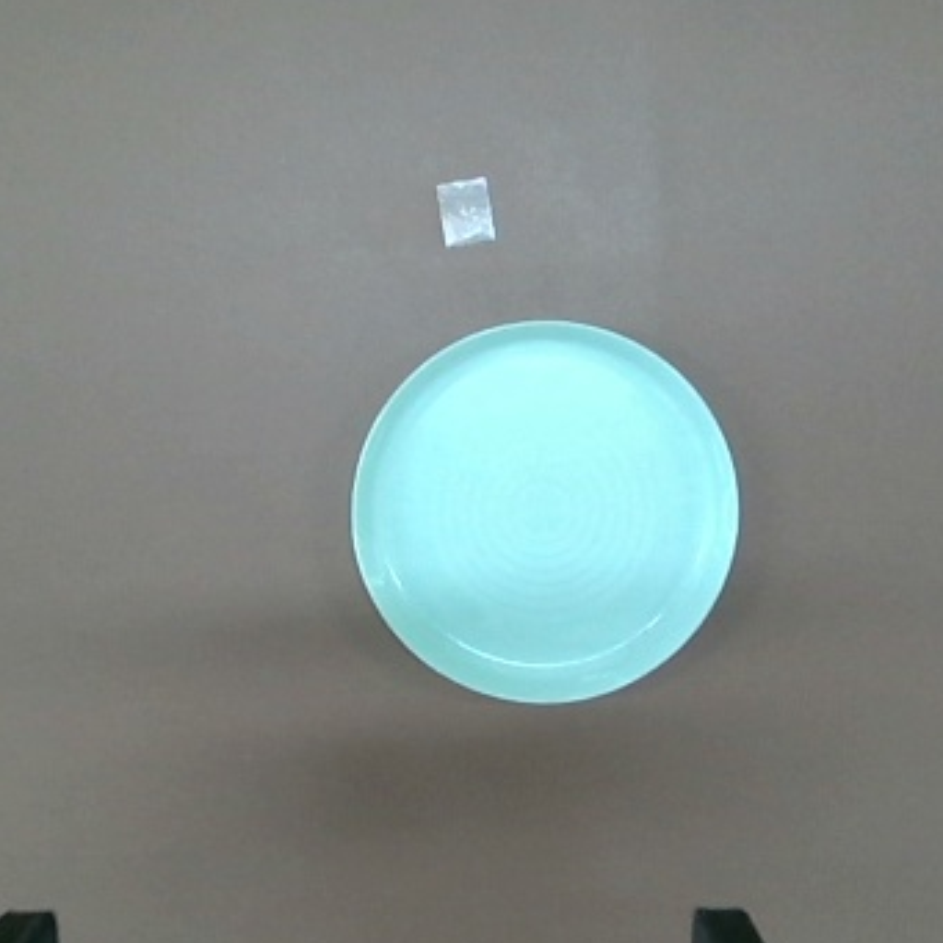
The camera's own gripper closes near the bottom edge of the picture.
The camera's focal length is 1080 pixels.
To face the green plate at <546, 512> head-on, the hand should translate 6 centimeters to the right and 4 centimeters up.
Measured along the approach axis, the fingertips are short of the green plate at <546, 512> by 36 centimeters.
